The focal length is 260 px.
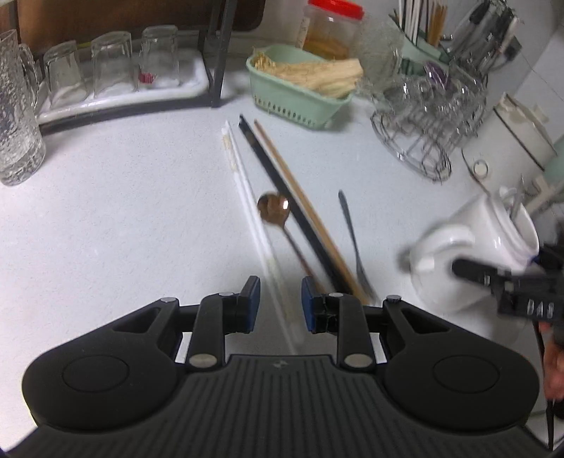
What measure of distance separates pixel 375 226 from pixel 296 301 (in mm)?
127

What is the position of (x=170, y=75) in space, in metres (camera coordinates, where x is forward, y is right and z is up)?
(0.287, -0.147, 0.193)

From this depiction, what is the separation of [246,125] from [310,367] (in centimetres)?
29.3

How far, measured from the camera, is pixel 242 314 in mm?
98

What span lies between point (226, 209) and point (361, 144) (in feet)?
0.728

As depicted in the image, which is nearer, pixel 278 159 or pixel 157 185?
pixel 157 185

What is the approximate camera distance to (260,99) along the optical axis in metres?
0.312

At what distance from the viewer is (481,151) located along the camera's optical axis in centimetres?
40.1

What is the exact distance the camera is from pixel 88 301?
0.155 meters

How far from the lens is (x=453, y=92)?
13.34 inches

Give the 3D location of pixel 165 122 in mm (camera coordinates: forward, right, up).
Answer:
(276, -137, 118)

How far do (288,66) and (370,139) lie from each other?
160 mm

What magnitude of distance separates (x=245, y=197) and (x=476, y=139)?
1.604 feet

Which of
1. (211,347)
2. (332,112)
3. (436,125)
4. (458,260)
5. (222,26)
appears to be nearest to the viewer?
(211,347)

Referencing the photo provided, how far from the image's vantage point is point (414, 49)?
0.357 m

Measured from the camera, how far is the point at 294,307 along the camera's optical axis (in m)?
0.202

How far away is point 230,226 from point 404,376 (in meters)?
0.194

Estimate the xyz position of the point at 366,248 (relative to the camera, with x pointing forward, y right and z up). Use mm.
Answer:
(254, 83, -26)

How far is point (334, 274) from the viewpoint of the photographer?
22.5 centimetres

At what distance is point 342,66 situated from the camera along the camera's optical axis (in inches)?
11.59

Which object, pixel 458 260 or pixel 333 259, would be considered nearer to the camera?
pixel 458 260

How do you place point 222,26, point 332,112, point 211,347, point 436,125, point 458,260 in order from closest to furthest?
point 211,347 → point 458,260 → point 222,26 → point 332,112 → point 436,125

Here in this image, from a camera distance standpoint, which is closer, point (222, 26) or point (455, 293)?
point (455, 293)
